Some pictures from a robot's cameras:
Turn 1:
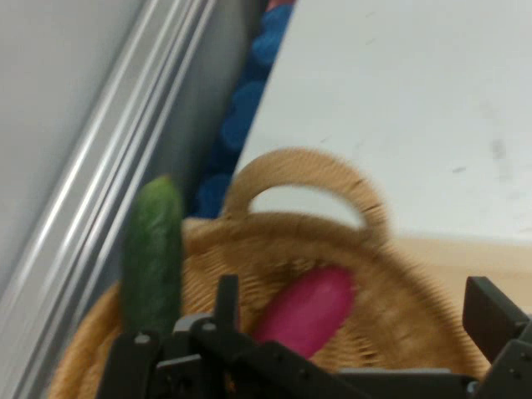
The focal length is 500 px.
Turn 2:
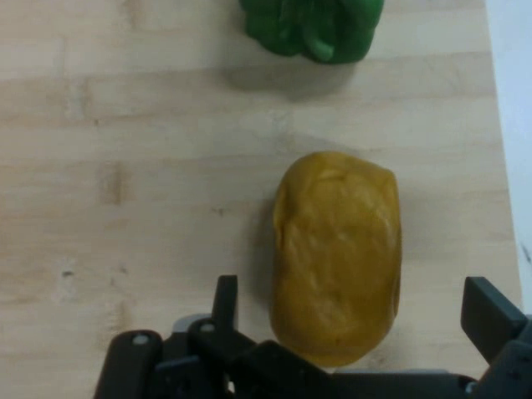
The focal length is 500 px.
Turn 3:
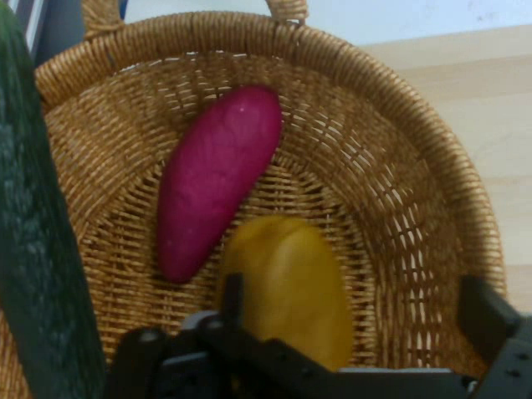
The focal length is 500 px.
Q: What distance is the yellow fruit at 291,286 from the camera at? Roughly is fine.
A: 217 mm
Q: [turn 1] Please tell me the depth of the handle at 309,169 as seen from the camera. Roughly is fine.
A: 294 mm
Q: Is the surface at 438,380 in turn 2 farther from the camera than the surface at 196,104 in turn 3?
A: nope
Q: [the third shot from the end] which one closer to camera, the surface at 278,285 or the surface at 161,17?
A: the surface at 278,285
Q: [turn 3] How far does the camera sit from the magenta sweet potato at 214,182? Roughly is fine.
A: 248 mm
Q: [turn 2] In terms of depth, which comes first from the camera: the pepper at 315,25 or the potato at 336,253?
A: the potato
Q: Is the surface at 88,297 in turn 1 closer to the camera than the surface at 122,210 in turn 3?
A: nope
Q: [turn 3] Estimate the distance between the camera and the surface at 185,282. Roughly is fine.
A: 279 mm
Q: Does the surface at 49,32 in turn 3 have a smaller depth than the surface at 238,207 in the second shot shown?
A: nope
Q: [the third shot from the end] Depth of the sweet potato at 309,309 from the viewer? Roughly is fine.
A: 326 mm
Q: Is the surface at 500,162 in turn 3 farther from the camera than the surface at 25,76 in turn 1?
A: nope
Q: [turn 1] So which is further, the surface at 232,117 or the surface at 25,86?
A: the surface at 232,117
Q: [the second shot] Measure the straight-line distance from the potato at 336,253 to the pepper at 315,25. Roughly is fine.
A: 107 mm
